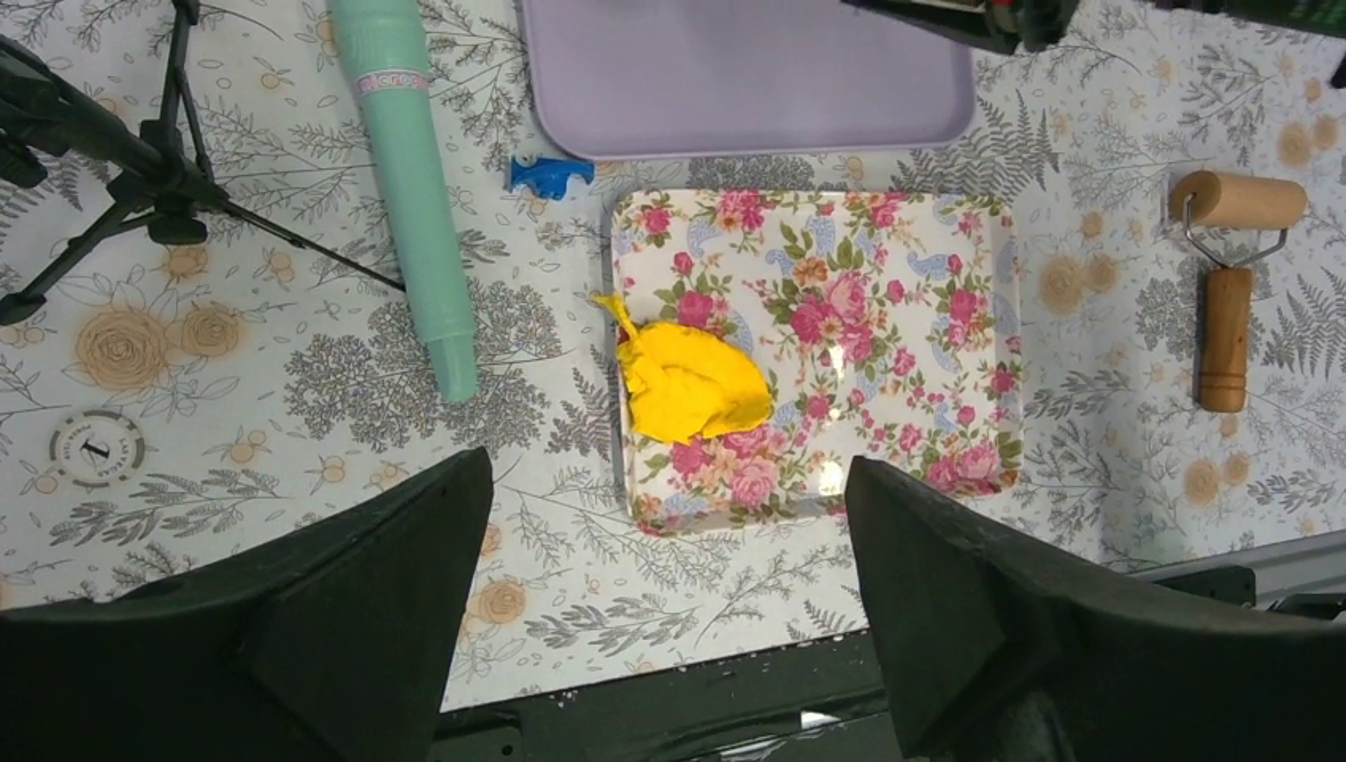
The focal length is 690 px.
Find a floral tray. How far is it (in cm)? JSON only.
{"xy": [853, 284], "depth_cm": 46.5}
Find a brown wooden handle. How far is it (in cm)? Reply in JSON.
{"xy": [1230, 278], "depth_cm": 53.8}
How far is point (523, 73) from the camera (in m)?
0.404
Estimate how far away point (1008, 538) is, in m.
0.095
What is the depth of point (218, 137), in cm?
36.1
